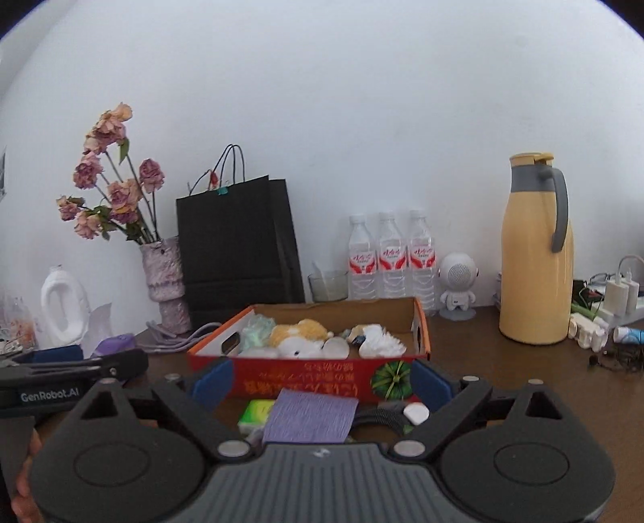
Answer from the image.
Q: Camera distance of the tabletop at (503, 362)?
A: 37.7 cm
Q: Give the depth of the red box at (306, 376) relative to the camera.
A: 35.1 cm
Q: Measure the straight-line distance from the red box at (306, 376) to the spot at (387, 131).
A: 51.7 cm
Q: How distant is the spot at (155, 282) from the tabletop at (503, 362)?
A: 72.9 cm
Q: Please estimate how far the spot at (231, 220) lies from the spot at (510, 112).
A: 66.5 cm
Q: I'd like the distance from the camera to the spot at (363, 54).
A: 52.0 cm
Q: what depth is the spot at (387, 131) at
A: 56.5 cm
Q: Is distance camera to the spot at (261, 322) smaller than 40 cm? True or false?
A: False
